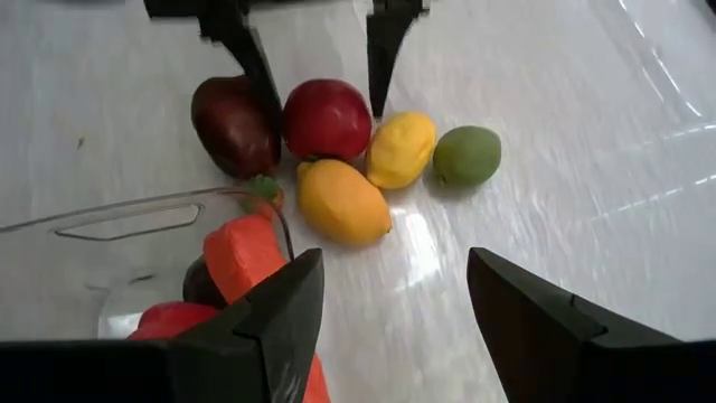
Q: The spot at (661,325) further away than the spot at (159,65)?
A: no
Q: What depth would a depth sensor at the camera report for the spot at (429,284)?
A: 285mm
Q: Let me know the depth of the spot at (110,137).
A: 315mm
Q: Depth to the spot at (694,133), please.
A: 334mm
